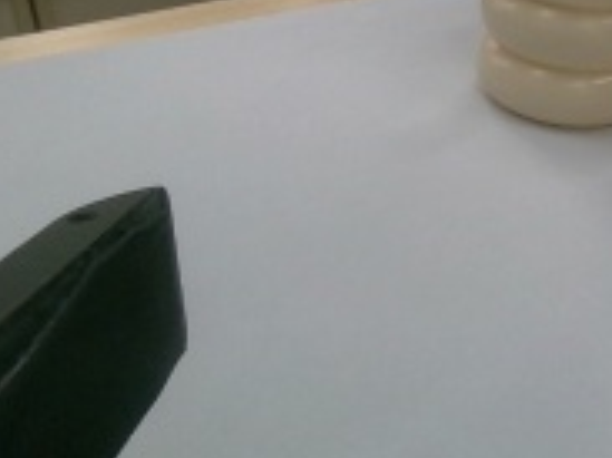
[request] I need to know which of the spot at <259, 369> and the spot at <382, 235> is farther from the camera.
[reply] The spot at <382, 235>
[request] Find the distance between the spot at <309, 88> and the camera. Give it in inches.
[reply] 15.9 inches
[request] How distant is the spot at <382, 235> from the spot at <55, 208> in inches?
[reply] 5.2 inches
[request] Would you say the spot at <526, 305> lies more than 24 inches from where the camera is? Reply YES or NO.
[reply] NO
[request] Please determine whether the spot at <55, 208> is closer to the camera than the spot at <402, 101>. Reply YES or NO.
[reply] YES
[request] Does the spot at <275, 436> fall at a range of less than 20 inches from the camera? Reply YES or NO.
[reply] YES
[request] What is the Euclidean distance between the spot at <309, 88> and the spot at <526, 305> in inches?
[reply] 7.8 inches
